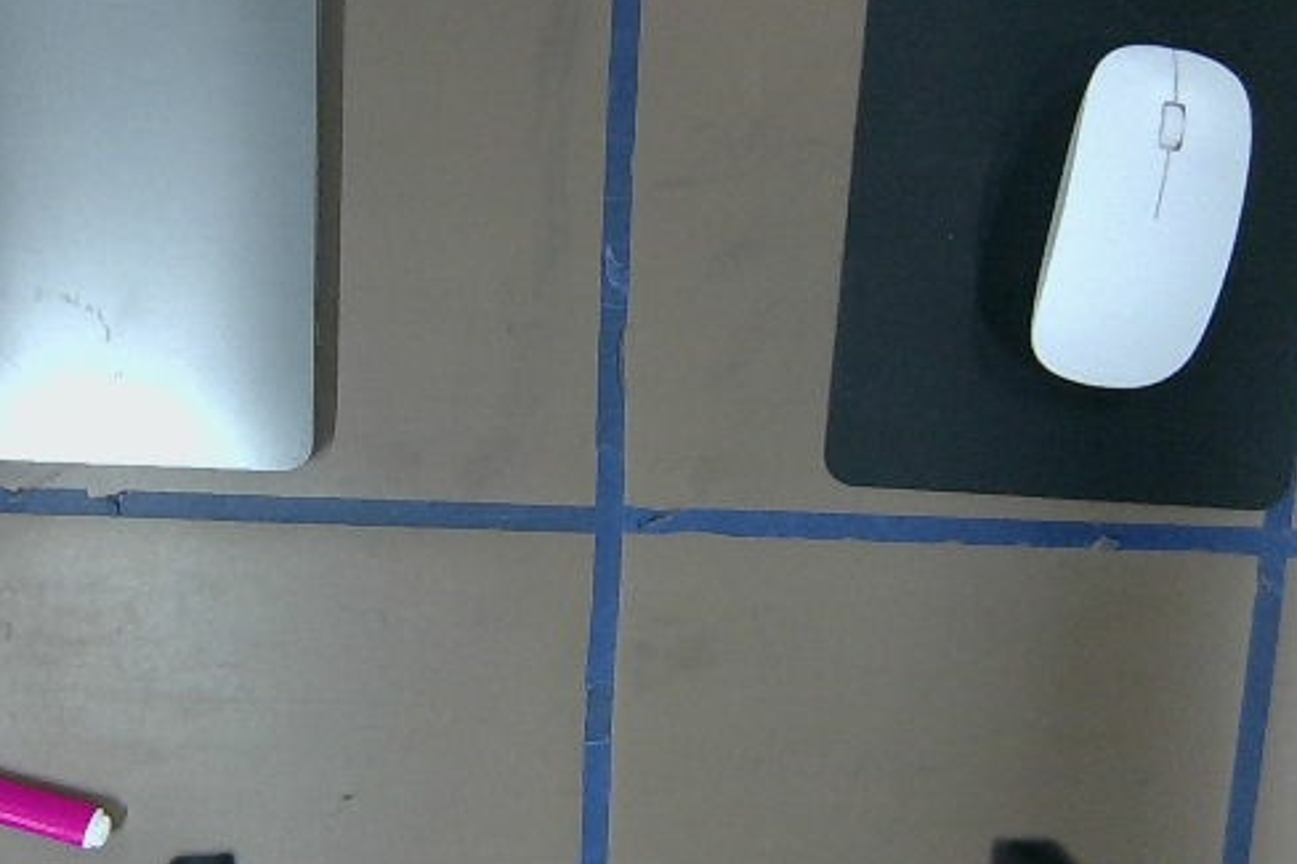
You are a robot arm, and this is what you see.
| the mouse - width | 60 millimetres |
